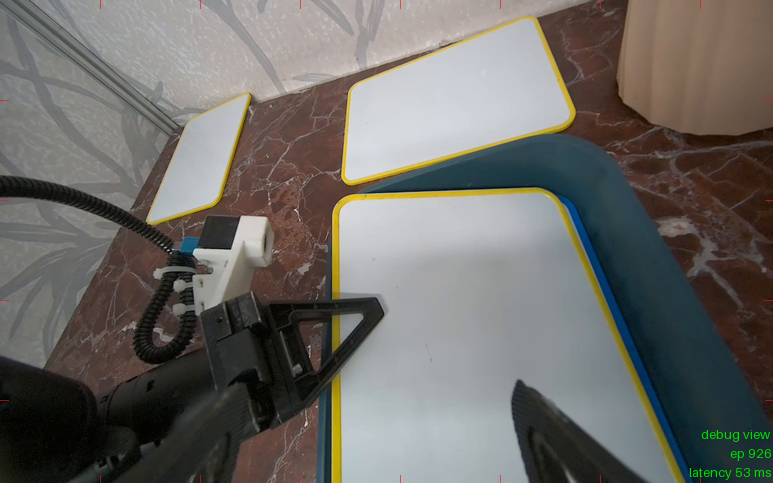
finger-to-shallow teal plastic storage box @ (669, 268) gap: 20 cm.
